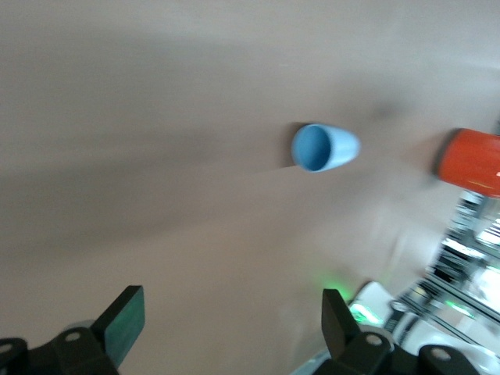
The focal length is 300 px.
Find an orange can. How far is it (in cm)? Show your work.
Location: (467, 163)
Edge pixels: (465, 188), (478, 131)
Size in the image = √((478 - 465)² + (188 - 131)²) = 58 px
Real size ≈ 17.0 cm
Depth = focal length · real size / size in the image = 300 · 17.0 / 58 = 87.9 cm
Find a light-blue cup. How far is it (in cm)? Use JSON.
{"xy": [322, 148], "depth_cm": 51.0}
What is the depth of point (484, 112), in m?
1.093
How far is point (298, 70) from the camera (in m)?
0.453
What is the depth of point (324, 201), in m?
0.646
